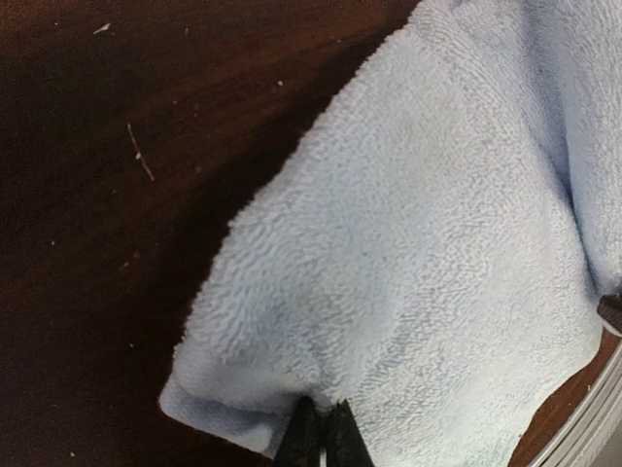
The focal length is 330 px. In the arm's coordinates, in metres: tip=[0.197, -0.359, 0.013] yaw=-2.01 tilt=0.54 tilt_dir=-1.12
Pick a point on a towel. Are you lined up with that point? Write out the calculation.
Towel: at (418, 272)
Spot straight below the gripper: (316, 404)
Offset right in the picture: about 0.027 m
Offset up in the picture: about 0.045 m
Picture right, in the arm's axes = (cos(yaw), sin(yaw)) = (cos(-2.01), sin(-2.01)) = (-0.425, -0.905)
Picture up, in the arm's axes = (-sin(yaw), cos(yaw)) = (0.905, -0.425)
Move = offset right * picture right + offset up * picture up = 0.027 * (-0.425, -0.905) + 0.045 * (0.905, -0.425) = (0.029, -0.044) m
Target = tip + move = (0.197, -0.359) + (0.029, -0.044) = (0.226, -0.403) m
Distance to move = sqrt(0.029^2 + (-0.044)^2) = 0.053 m
Lined up (within 0.02 m)? 0.053 >= 0.02, so no
